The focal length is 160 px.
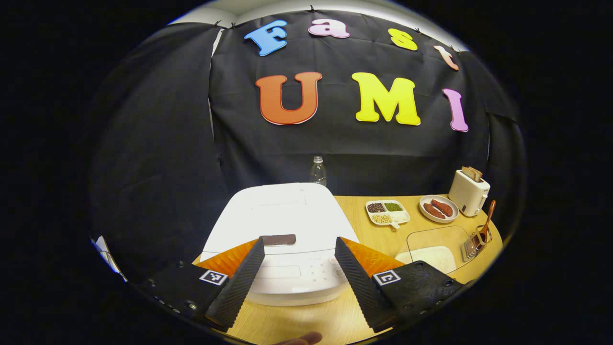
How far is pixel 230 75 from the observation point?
0.549 metres

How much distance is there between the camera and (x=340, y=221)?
0.700 ft

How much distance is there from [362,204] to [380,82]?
0.628m

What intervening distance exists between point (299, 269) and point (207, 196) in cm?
70.4

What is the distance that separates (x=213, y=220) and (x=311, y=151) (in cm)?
64.9

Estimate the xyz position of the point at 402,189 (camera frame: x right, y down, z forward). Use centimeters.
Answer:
(50.8, 7.7, 69.3)

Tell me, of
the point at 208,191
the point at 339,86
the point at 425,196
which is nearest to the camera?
the point at 425,196

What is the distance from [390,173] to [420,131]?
0.295 metres

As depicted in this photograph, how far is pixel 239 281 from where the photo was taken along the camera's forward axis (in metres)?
0.070

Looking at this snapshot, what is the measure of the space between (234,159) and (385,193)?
816 millimetres

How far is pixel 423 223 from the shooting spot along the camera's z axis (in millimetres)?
381

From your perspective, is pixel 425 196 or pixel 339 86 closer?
pixel 425 196

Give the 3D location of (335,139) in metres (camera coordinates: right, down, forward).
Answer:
(0.130, -0.185, 0.647)

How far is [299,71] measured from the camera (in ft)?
1.804

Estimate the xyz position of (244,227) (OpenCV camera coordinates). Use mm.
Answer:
(-95, 89, 210)

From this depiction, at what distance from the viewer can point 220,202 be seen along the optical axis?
719mm

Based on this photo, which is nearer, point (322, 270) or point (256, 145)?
point (322, 270)

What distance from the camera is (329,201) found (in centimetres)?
27.1

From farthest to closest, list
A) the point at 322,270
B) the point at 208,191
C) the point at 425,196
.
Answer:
the point at 208,191 → the point at 425,196 → the point at 322,270

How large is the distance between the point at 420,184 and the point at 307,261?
2.644 ft

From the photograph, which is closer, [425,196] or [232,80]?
[425,196]

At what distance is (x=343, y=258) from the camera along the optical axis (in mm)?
116

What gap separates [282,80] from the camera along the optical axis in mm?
573
